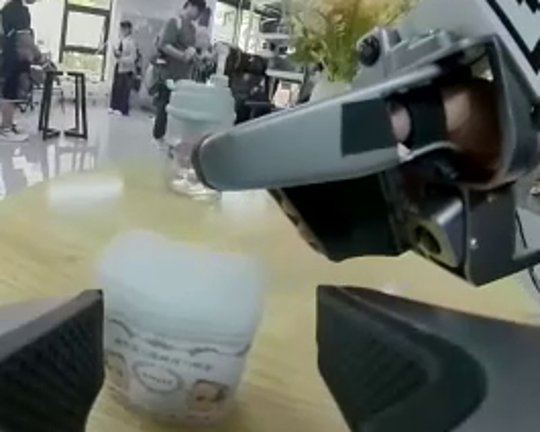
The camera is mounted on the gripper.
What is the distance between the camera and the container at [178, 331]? 4.5 in
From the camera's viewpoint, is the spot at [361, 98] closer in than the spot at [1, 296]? Yes
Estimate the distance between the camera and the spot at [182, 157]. 14.7 in
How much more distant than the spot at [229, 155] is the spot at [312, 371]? 3.8 in
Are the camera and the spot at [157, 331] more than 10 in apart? No
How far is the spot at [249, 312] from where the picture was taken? 4.8 in
